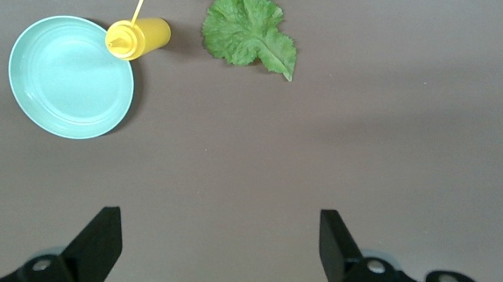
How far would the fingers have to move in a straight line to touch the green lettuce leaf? 39.6 centimetres
